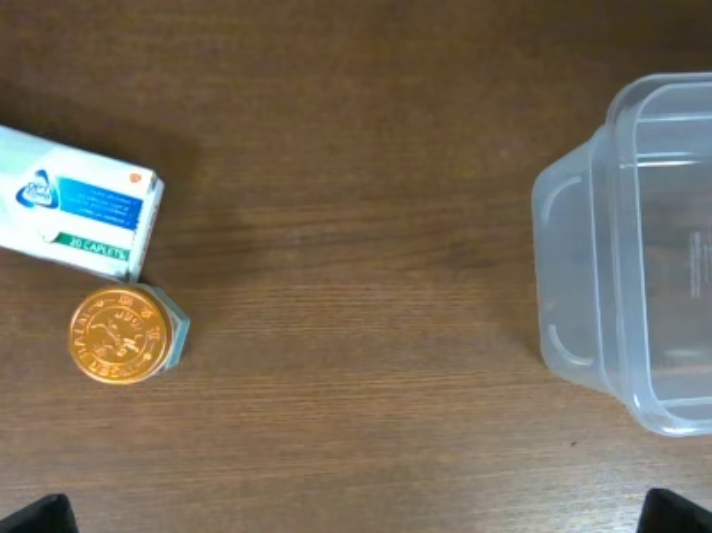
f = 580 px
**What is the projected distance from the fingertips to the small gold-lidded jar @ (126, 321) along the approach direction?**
~5.2 inches

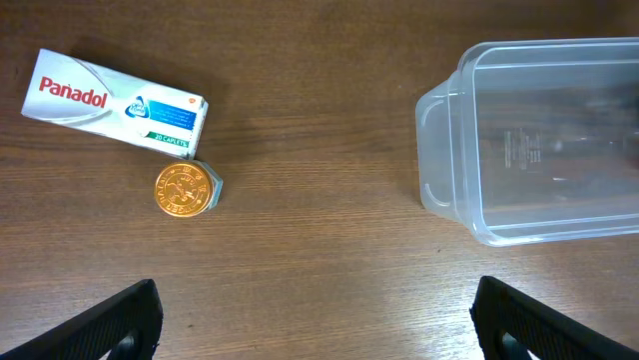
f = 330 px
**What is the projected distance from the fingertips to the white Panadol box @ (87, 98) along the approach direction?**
~6.7 inches

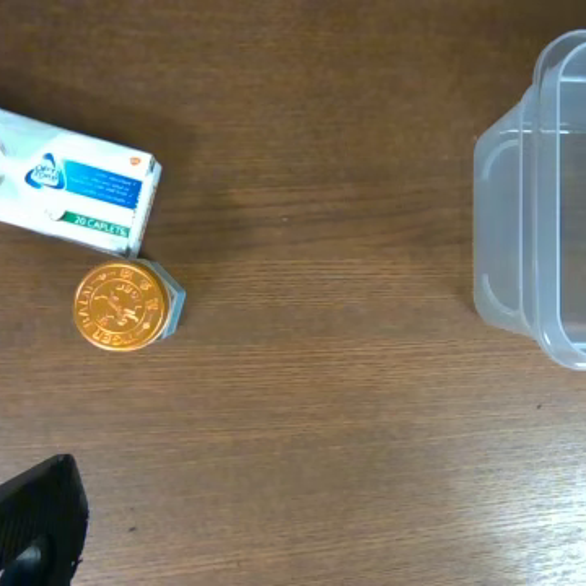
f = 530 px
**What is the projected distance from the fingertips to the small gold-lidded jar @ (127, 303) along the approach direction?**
~5.1 inches

